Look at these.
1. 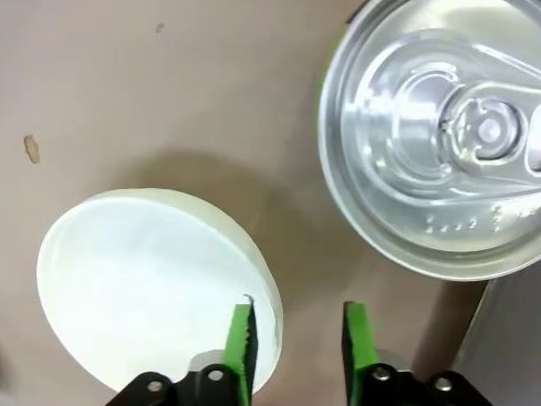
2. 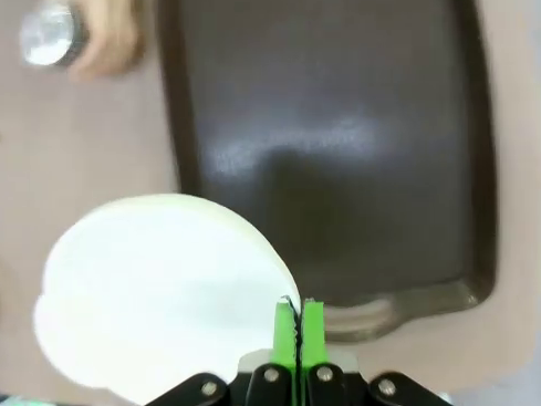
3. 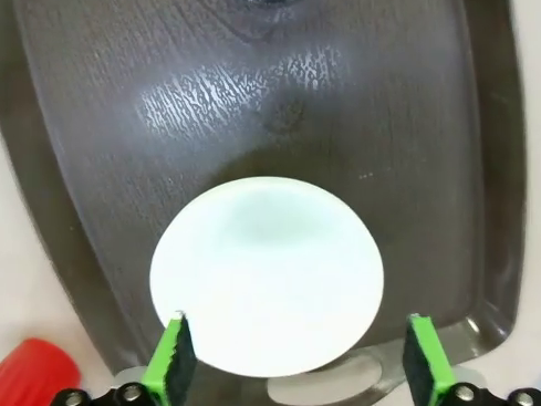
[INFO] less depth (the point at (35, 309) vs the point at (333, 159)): the point at (333, 159)
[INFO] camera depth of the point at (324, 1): 0.186 metres
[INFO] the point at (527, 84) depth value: 0.204 metres
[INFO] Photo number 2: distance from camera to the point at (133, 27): 0.327 metres
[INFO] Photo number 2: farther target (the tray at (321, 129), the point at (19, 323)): the point at (19, 323)
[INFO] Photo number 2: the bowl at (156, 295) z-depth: 0.157 metres
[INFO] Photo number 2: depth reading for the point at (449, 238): 0.356 metres
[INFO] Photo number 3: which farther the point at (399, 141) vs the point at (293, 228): the point at (399, 141)
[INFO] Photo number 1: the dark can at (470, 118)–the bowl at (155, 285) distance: 0.143 metres
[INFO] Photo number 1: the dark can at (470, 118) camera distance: 0.138 metres
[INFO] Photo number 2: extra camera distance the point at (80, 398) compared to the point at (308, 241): 0.076 metres
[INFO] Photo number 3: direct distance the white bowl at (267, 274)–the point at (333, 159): 0.076 metres
